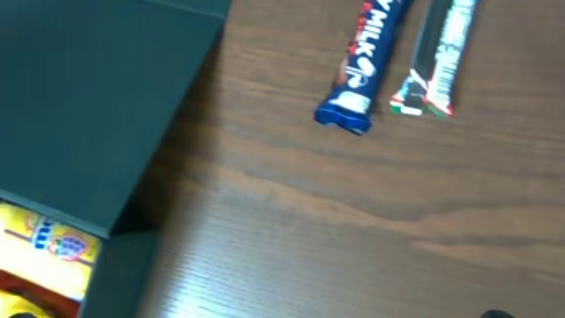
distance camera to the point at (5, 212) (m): 0.322
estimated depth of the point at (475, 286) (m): 0.321
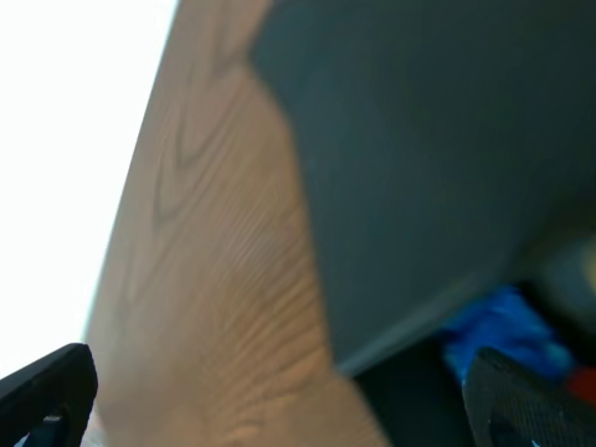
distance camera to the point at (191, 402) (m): 0.442
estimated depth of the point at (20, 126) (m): 0.447
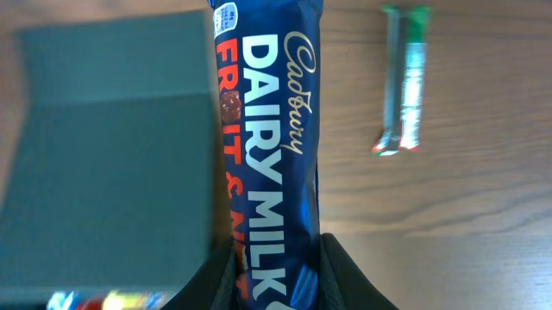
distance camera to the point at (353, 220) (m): 0.289
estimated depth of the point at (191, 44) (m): 0.274
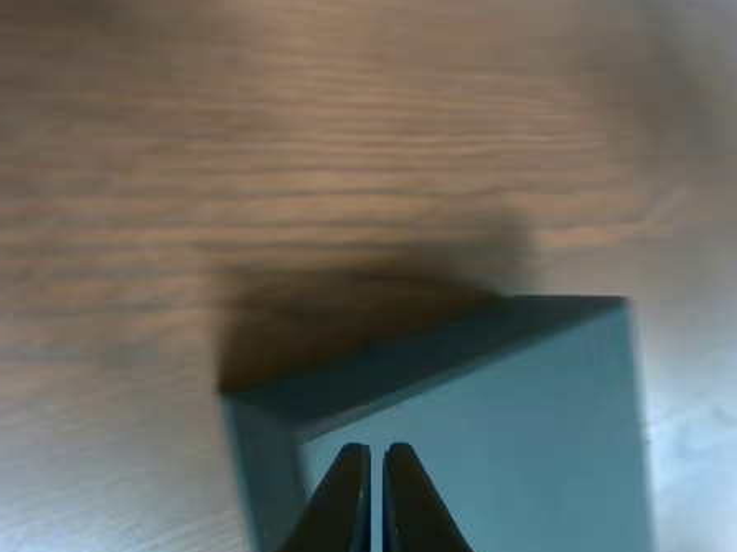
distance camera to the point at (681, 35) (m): 0.487
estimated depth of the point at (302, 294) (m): 0.267
